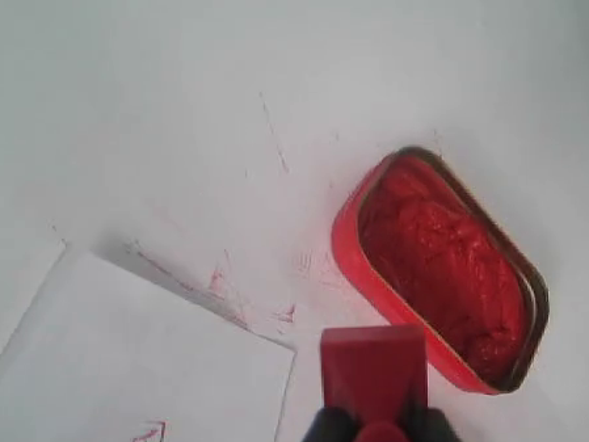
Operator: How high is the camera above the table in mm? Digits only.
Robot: 245
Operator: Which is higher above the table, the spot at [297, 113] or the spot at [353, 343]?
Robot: spot at [353, 343]
